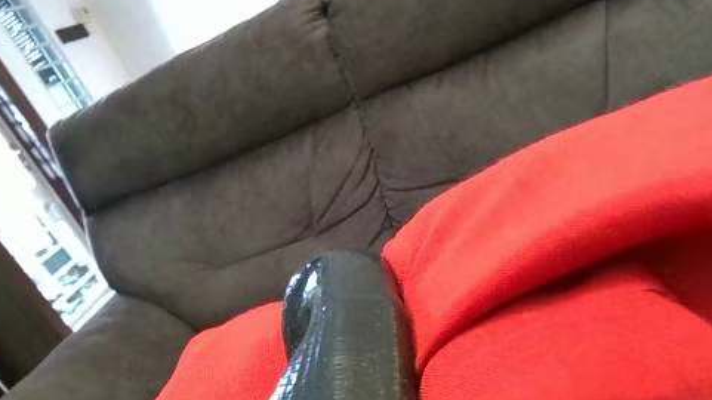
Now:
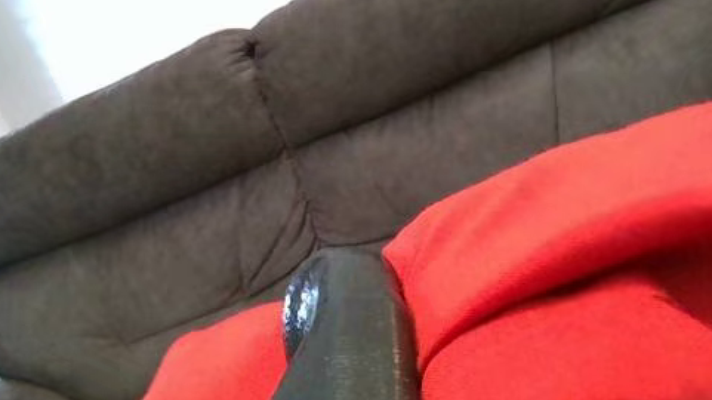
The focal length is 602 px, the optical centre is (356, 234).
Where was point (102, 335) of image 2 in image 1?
[196, 260]
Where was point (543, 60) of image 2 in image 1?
[598, 15]
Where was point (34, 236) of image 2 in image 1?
[142, 174]
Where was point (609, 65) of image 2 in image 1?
[661, 20]
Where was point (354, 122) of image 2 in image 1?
[415, 76]
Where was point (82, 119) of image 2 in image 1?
[180, 73]
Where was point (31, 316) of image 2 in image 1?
[140, 242]
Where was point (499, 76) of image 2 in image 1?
[552, 31]
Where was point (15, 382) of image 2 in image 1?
[127, 296]
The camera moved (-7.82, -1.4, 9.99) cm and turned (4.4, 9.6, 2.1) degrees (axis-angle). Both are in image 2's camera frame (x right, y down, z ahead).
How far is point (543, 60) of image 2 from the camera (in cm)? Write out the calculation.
Same point in image 1: (598, 15)
Lens distortion: small
Corrected for the turn = (598, 15) rotated by (-4.4, -9.6, -2.1) degrees = (476, 69)
Parallax in x = 476 − 543 = -67 px
Pixels from centre = 476 − 356 = 120 px
Depth = (focal length × move right − pixels from centre × move ahead) / parallax = (602 × (-7.82) − 120 × 9.99) / (-67) = (-4707.64 − 1198.8) / (-67) = -5906.44 / (-67) = 88.2 cm
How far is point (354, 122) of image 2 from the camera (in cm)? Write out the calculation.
Same point in image 1: (415, 76)
Lens distortion: small
Corrected for the turn = (415, 76) rotated by (-4.4, -9.6, -2.1) degrees = (309, 125)
Parallax in x = 309 − 354 = -45 px
Pixels from centre = 309 − 356 = -47 px
Depth = (focal length × move right − pixels from centre × move ahead) / parallax = (602 × (-7.82) − (-47) × 9.99) / (-45) = (-4707.64 − (-469.53)) / (-45) = -4238.11 / (-45) = 94.2 cm
